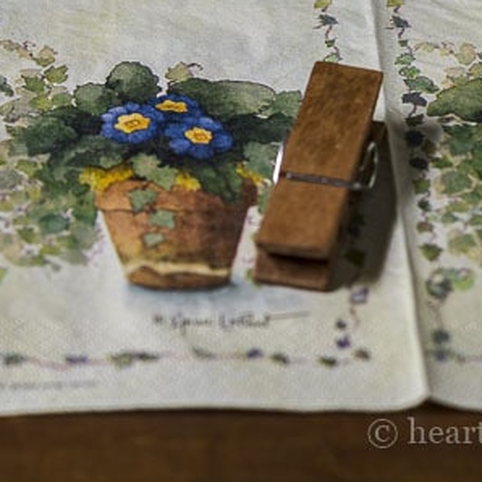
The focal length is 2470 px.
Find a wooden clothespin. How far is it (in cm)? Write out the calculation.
Position in the image: (319, 177)
Edges: (283, 283), (356, 67)
Apparent size = sqrt((356 - 283)^2 + (283 - 67)^2) = 228 px
Physical size ≈ 5.0 cm
Distance = focal length * physical size / apparent size = 2470 * 5.0 / 228 = 54.2 cm
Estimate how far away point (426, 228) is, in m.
0.549
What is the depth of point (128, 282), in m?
0.540
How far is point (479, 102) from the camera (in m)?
0.578
